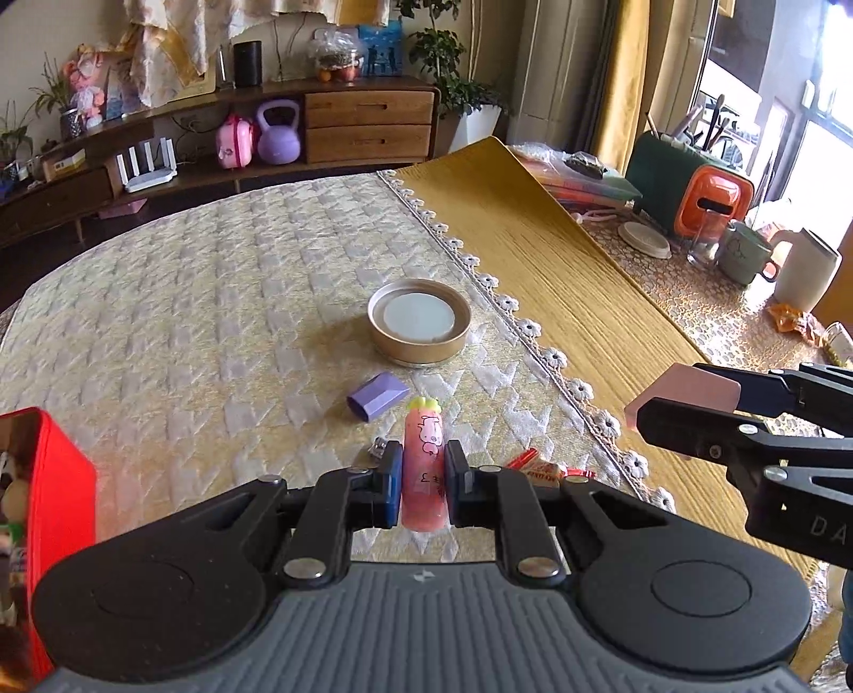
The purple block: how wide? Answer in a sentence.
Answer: It's about 2.2 cm across.
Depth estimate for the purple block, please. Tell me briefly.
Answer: 24.1 cm.
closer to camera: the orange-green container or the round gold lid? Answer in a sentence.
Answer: The round gold lid is closest.
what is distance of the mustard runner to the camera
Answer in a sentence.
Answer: I'd estimate 39.9 cm.
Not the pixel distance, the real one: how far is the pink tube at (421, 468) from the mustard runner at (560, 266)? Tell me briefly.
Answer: Straight line: 33.4 cm.
